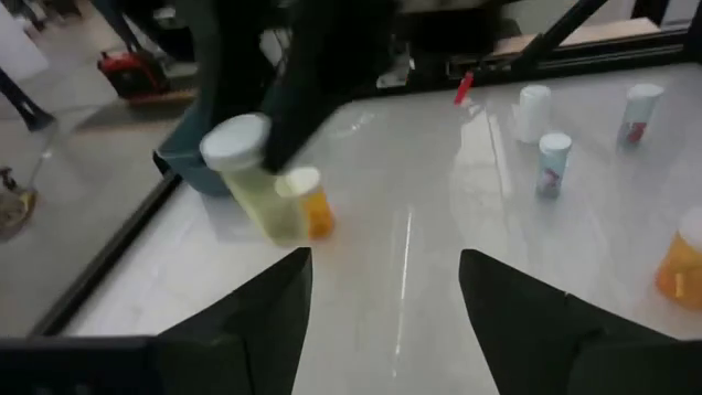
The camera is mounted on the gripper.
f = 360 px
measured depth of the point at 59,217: 7.4 ft
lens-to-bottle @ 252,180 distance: 0.5 ft
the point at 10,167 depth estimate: 9.7 ft
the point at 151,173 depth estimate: 7.9 ft
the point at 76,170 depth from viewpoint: 8.8 ft
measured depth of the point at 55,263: 6.3 ft
